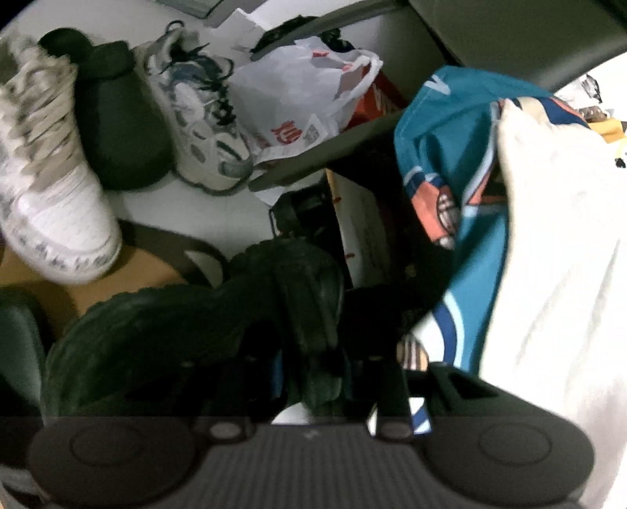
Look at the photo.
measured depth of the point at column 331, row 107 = 37 centimeters
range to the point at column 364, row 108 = 46 centimeters
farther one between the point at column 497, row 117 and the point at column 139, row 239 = the point at column 139, row 239
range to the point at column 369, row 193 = 54 centimeters
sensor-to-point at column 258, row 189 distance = 45 centimeters
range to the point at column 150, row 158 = 26 centimeters
